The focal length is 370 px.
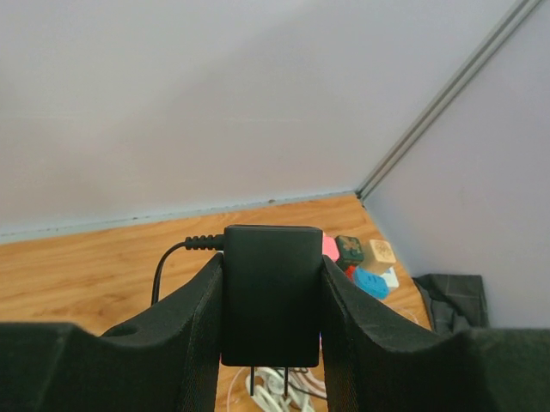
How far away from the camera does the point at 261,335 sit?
0.406 feet

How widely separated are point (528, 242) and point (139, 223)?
0.766m

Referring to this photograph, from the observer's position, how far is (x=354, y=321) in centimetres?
7.6

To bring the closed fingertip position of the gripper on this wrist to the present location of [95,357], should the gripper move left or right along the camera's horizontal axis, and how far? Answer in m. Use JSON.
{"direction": "left", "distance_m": 0.021}

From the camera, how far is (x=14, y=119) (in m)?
0.448

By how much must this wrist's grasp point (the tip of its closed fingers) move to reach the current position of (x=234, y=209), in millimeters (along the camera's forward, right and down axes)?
(668, -89, -13)

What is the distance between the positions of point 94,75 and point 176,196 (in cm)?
30.3

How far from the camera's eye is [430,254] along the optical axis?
0.922 meters

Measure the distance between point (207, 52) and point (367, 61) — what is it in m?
0.295

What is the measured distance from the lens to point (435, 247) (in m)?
0.908

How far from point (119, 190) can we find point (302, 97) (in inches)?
13.83

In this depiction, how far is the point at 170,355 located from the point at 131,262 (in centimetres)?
63.1

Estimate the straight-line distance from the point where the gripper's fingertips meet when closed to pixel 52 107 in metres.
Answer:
0.437

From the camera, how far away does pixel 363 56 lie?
630 mm

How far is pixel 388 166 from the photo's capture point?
3.206ft

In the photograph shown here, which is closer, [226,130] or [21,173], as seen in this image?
[21,173]

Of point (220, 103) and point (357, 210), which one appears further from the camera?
point (357, 210)

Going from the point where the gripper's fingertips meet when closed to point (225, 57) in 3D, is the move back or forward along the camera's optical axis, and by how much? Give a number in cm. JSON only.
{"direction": "forward", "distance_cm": 36.3}

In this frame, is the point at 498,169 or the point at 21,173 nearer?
the point at 21,173

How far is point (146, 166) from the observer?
61.3cm

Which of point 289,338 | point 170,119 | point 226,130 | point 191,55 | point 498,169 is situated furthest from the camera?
point 498,169

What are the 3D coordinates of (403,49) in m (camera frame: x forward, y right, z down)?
(0.661, 0.229, -0.280)

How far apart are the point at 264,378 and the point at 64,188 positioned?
430 mm

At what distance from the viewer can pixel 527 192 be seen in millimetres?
729

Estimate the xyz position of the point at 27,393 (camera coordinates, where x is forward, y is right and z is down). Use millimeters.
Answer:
(32, -22, 17)

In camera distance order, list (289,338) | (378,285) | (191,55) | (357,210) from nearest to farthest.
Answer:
(289,338) → (191,55) → (378,285) → (357,210)

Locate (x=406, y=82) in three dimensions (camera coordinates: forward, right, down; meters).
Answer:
(0.744, 0.263, -0.248)
